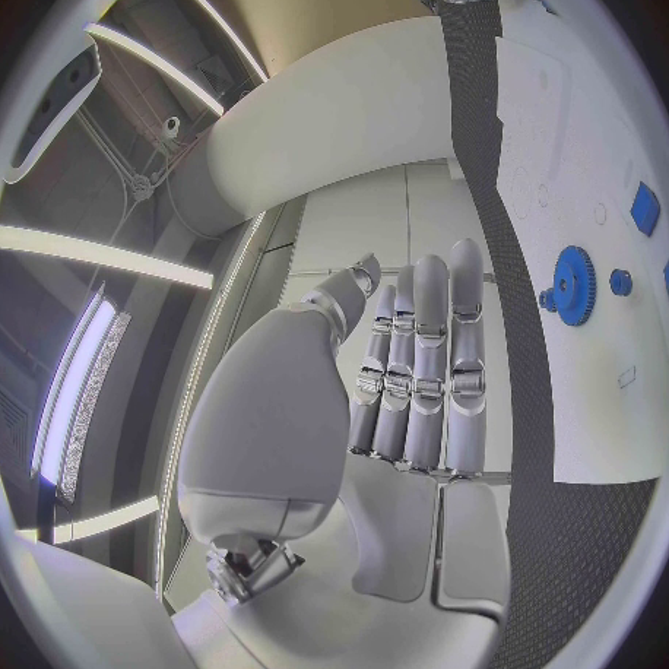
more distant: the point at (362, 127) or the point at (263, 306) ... the point at (263, 306)
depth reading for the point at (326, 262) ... 1.33 m
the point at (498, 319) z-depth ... 0.84 m
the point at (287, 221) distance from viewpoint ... 2.15 m
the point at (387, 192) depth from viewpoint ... 1.39 m
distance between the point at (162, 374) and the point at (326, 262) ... 1.56 m
